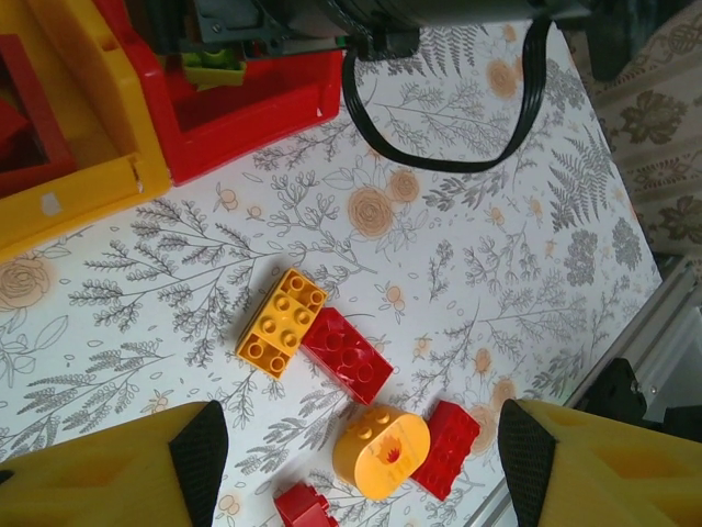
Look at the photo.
### For my lab report, what is the width of the small orange lego near <384, 447>?
6.1 cm

### Compute the depth of the yellow bin near <89, 79> in camera coordinates.
20.9 cm

### Tell me the distance from the viewpoint to the small orange lego near <384, 447>.
27.6 cm

